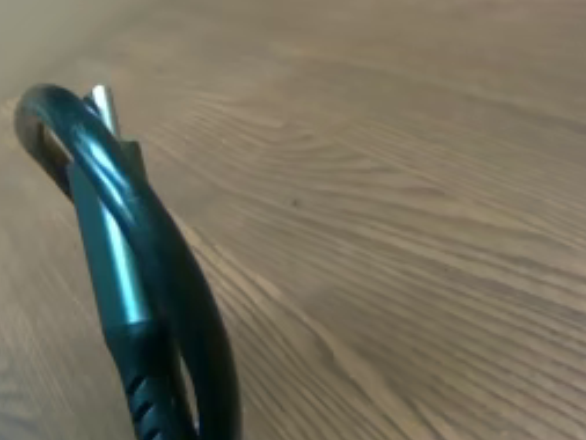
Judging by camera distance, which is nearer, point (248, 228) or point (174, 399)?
point (174, 399)

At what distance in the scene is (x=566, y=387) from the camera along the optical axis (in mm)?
343

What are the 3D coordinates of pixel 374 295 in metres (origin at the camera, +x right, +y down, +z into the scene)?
(0.044, 0.043, 0.429)

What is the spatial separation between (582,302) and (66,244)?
39.2 cm

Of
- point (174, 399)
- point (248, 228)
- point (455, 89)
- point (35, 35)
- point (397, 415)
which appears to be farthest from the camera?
point (35, 35)

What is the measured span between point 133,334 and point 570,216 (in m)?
0.377

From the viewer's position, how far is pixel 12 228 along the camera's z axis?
0.654 metres

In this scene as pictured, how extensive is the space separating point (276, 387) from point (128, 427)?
0.088m

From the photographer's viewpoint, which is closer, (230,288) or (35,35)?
(230,288)

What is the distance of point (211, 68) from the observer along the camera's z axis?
0.770 metres

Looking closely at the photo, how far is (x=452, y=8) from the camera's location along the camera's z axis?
2.226 ft

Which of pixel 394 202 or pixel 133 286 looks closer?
pixel 133 286

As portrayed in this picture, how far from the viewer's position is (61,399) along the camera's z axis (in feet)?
1.473

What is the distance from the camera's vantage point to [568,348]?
1.177 ft

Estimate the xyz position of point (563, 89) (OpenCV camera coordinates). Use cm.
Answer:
(17.9, -8.7, 52.3)

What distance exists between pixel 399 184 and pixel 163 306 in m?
0.423

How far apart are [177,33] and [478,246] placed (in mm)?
574

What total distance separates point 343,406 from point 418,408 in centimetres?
3.7

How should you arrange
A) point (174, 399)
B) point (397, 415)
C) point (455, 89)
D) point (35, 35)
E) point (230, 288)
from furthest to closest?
point (35, 35), point (455, 89), point (230, 288), point (397, 415), point (174, 399)

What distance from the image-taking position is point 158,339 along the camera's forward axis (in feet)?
0.293

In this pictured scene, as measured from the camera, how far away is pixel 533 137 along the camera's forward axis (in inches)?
19.43

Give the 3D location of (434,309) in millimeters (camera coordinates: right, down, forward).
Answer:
(73, 47, 406)

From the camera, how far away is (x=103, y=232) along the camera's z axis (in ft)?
0.306
